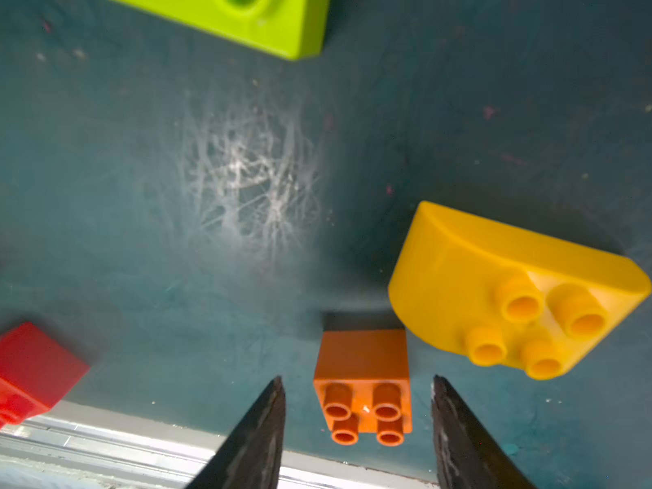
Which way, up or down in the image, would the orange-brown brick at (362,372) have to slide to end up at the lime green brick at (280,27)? up
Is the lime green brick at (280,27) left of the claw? Yes.
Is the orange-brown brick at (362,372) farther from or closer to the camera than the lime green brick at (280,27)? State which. farther
